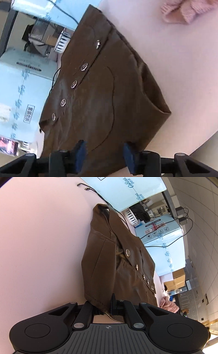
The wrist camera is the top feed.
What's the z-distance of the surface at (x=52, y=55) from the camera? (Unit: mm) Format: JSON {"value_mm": 960}
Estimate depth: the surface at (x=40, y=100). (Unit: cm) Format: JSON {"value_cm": 68}
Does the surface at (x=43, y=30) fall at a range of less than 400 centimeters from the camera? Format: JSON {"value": true}
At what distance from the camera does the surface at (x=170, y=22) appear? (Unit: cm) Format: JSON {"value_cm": 16}
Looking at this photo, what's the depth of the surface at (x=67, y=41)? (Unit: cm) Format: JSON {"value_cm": 66}
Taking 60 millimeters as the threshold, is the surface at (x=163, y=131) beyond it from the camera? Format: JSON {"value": true}
